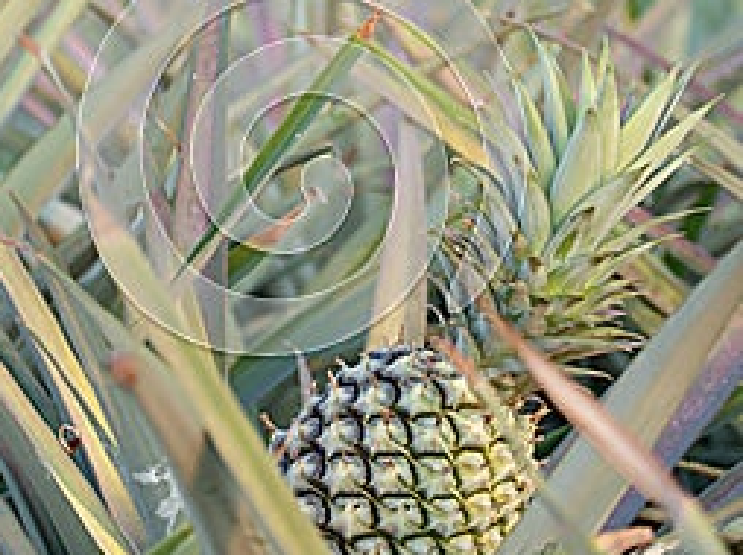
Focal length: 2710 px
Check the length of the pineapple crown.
0.5 feet
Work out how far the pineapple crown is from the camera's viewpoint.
4.1 feet
